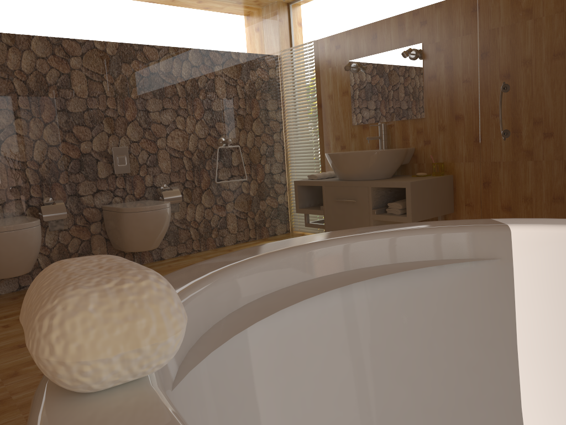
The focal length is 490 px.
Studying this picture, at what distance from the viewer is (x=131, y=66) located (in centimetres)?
374

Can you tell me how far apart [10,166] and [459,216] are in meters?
3.07

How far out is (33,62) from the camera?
331cm

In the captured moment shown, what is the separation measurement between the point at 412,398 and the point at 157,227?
112 inches

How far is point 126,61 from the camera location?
3.71 metres

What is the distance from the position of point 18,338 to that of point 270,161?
2.75 m

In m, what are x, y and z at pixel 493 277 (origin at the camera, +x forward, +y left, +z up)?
(0.82, -0.35, -0.11)

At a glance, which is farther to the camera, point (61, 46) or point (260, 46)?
point (260, 46)

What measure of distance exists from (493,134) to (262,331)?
213 centimetres

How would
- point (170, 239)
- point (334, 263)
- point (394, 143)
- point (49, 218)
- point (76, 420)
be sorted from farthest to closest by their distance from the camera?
point (170, 239)
point (394, 143)
point (49, 218)
point (334, 263)
point (76, 420)

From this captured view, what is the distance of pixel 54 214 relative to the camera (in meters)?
3.30

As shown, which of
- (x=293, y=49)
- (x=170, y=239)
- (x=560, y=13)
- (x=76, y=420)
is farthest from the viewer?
(x=293, y=49)

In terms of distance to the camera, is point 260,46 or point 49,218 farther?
point 260,46

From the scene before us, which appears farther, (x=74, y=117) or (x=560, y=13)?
(x=74, y=117)

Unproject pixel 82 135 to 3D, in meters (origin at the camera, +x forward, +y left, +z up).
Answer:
(3.54, 1.45, 0.55)

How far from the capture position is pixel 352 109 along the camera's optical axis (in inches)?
160

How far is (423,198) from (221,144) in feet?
6.08

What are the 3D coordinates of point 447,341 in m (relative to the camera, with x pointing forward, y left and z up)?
(0.83, -0.28, -0.22)

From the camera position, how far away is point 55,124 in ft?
11.2

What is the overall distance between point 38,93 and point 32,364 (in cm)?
200

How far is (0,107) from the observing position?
10.5ft

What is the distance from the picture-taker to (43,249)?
3414 millimetres

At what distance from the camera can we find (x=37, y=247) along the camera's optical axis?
3.01 m
